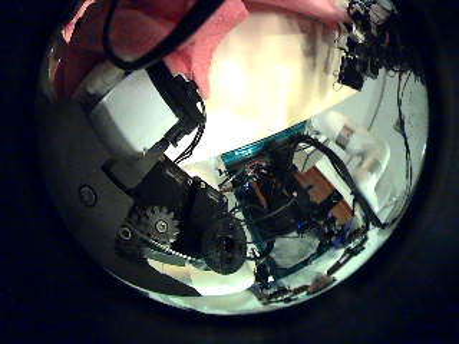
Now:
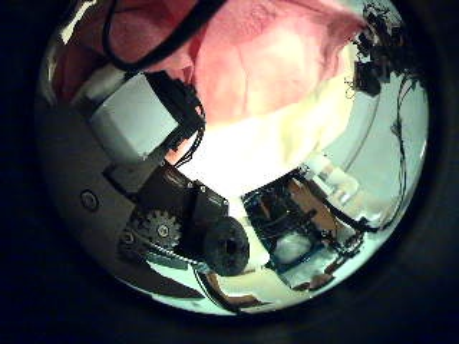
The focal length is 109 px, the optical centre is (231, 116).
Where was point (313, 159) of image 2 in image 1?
[324, 119]
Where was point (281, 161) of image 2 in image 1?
[275, 90]
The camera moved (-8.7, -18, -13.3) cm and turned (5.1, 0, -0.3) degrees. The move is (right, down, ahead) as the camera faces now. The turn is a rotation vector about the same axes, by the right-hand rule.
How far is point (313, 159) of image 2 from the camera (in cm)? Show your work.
Same point in image 1: (324, 119)
Lens distortion: too large to triangulate
Estimated depth ~ 41.9 cm
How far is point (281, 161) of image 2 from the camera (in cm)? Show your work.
Same point in image 1: (275, 90)
Lens distortion: too large to triangulate
Estimated depth ~ 32.5 cm
